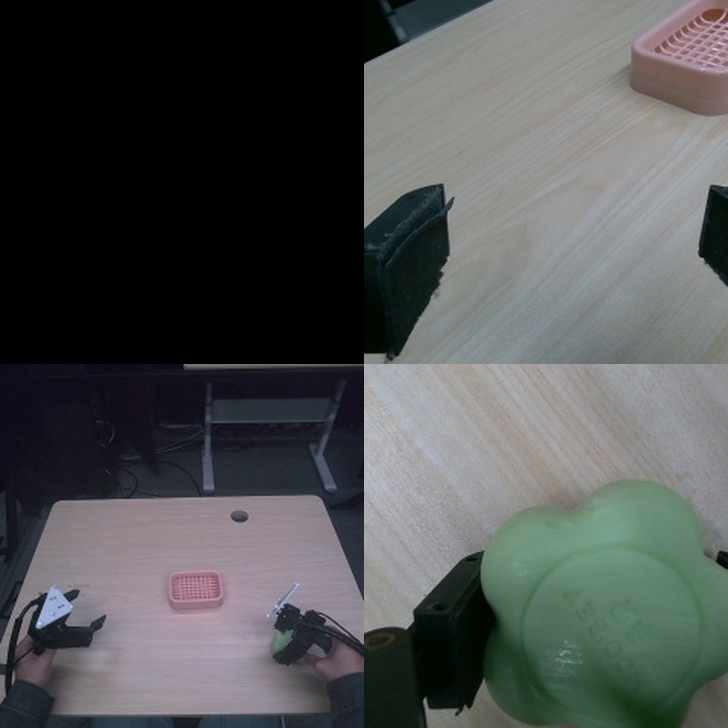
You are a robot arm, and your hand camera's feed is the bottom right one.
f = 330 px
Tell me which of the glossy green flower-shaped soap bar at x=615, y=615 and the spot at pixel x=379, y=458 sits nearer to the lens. the glossy green flower-shaped soap bar at x=615, y=615
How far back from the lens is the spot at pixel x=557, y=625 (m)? 0.068 metres
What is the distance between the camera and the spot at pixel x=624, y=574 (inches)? 2.5 inches
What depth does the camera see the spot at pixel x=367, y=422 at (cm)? 10.6 centimetres
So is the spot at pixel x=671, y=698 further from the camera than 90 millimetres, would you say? no
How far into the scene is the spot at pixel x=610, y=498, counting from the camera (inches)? 2.7 inches
